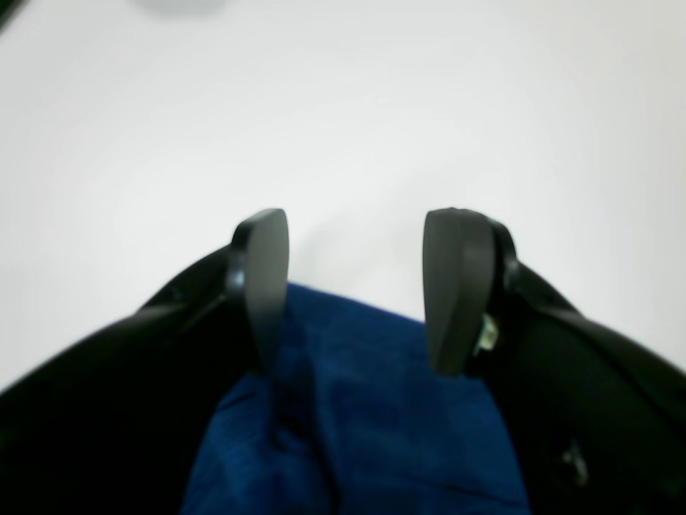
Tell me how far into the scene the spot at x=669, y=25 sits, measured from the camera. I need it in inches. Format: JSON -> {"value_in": 13.8}
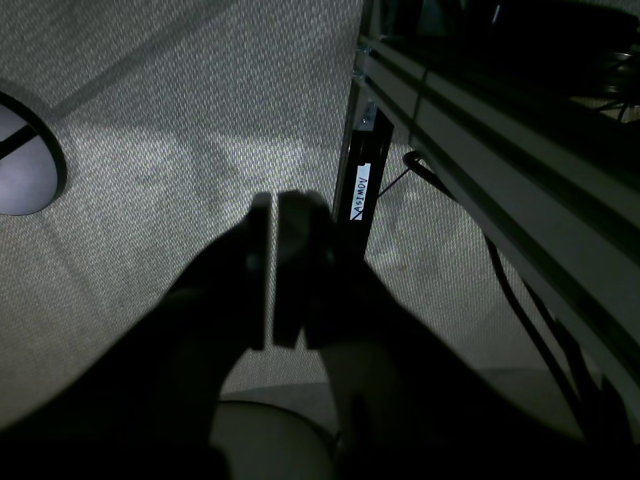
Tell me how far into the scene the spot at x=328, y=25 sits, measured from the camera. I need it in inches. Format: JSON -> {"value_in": 26.1}
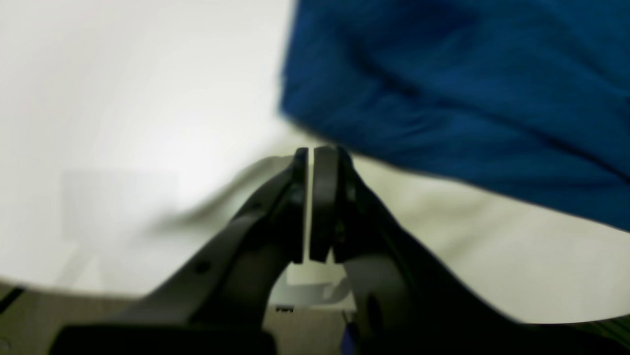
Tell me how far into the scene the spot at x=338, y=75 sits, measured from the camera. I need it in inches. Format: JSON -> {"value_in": 5.4}
